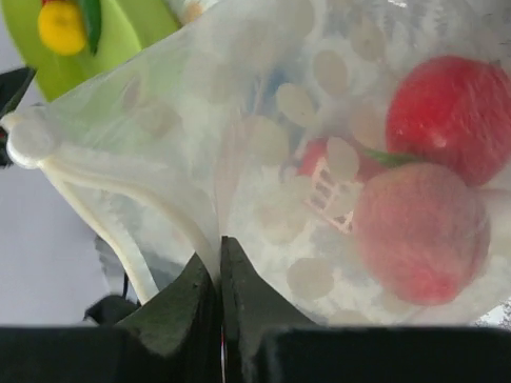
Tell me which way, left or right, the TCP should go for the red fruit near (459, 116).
Right

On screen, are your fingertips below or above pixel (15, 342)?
Above

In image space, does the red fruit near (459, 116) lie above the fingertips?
Yes

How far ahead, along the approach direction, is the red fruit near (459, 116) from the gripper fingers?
Roughly 10.9 cm

